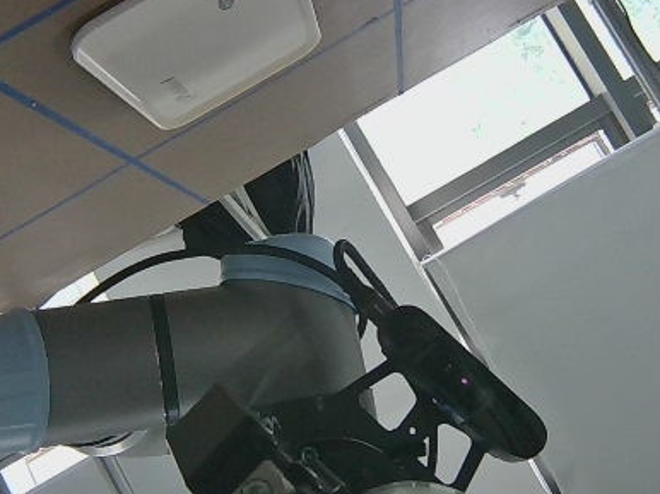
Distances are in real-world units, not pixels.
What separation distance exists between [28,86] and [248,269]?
0.410 m

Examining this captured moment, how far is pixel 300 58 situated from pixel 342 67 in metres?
0.139

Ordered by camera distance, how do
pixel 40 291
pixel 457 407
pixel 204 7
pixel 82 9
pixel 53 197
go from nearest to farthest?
pixel 457 407, pixel 82 9, pixel 204 7, pixel 53 197, pixel 40 291

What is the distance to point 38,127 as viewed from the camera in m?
0.824

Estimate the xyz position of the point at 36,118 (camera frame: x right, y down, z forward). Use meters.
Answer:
(-0.292, -0.128, 0.806)

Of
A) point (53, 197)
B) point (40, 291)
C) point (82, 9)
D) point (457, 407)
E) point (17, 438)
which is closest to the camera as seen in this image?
point (457, 407)

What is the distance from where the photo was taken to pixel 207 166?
4.051 feet

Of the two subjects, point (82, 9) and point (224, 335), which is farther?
point (82, 9)

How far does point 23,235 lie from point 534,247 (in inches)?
74.00

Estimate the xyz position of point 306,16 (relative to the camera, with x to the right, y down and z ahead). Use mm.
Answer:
(-25, -256, 893)

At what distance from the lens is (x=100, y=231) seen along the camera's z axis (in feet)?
4.154

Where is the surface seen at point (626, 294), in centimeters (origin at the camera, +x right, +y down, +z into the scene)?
(97.0, 15.7, 256.5)

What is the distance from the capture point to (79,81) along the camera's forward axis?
781 millimetres

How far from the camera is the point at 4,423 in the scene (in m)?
0.405

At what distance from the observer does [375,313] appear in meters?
0.358

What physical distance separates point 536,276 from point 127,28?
2.095m

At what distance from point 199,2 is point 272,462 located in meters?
0.603

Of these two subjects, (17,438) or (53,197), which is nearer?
(17,438)

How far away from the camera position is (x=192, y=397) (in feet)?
1.374

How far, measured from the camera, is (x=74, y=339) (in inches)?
16.42

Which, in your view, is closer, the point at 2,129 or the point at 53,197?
the point at 2,129

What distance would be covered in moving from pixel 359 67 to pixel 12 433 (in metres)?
0.871

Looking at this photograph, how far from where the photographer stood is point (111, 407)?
41.7cm
